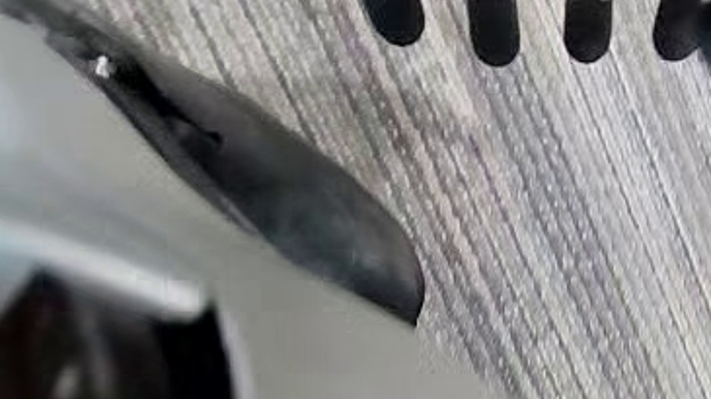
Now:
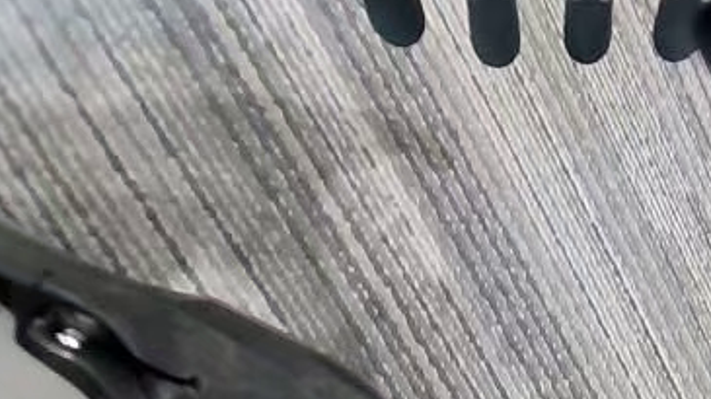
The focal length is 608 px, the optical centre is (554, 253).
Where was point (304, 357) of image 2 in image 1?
[326, 166]
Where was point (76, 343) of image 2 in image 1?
[107, 73]
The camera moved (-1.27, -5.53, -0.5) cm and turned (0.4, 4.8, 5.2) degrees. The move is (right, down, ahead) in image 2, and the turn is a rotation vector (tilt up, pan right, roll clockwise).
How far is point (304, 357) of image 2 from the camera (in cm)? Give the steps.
In image 1: (326, 166)
Lens distortion: small
Corrected for the turn = (326, 166) rotated by (-0.4, -4.8, -5.2) degrees = (259, 191)
Disparity in y = 191 - 357 = -166 px
Pixels from centre = 191 - 253 = -62 px
Depth = (focal length * move down - pixels from centre * move ahead) / disparity = (608 * (-5.53) - (-62) * (-0.5)) / (-166) = (-3362.24 - 31) / (-166) = -3393.24 / (-166) = 20.4 cm
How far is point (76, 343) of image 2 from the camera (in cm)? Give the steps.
In image 1: (107, 73)
Lens distortion: small
Corrected for the turn = (107, 73) rotated by (-0.4, -4.8, -5.2) degrees = (8, 112)
Disparity in y = 112 - 343 = -231 px
Pixels from centre = 112 - 253 = -141 px
Depth = (focal length * move down - pixels from centre * move ahead) / disparity = (608 * (-5.53) - (-141) * (-0.5)) / (-231) = (-3362.24 - 70.5) / (-231) = -3432.74 / (-231) = 14.9 cm
